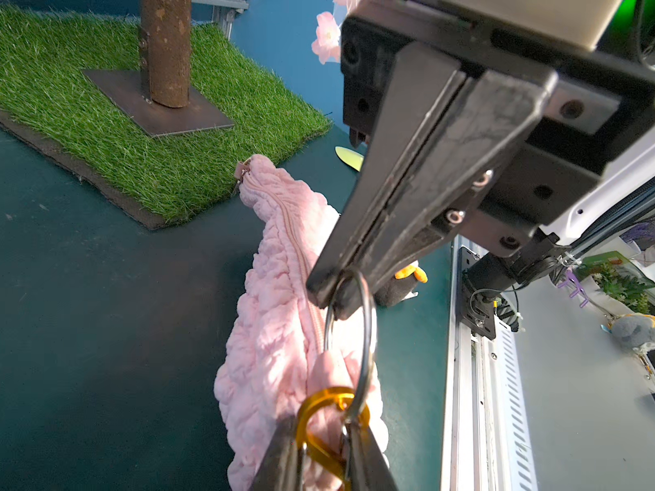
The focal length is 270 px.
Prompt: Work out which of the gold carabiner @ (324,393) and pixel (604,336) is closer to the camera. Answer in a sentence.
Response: The gold carabiner @ (324,393) is nearer.

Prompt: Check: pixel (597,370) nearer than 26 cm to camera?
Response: no

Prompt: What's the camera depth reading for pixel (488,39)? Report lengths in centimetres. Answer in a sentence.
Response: It's about 9.2 cm away.

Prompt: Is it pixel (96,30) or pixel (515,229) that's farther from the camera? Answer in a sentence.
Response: Pixel (96,30), it's more distant.

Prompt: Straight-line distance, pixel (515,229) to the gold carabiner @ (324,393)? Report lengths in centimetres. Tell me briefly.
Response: Looks like 10.2 cm.

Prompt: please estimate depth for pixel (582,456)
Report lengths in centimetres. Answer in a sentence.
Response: Pixel (582,456) sits about 35.3 cm away.

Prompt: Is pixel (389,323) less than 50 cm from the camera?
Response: yes

